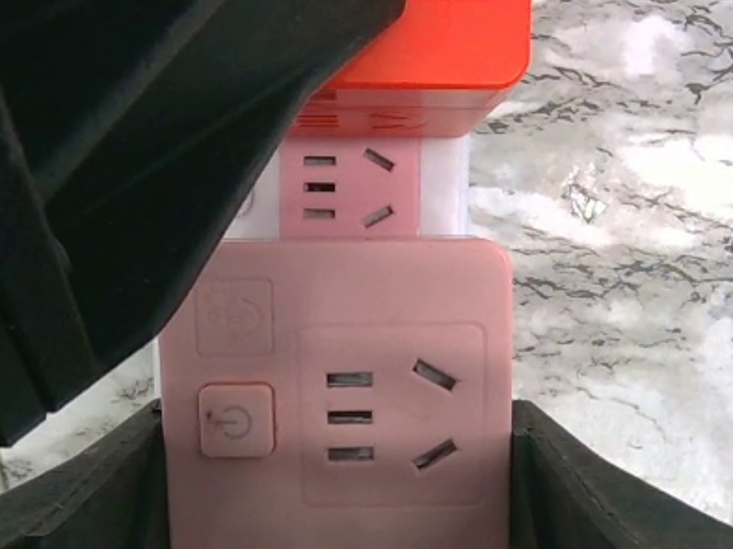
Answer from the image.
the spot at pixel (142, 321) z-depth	7 centimeters
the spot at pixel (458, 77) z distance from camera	12 centimeters
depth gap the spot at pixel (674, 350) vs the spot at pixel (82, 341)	14 centimeters
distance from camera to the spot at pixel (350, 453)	12 centimeters
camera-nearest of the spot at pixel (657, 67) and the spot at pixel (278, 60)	the spot at pixel (278, 60)
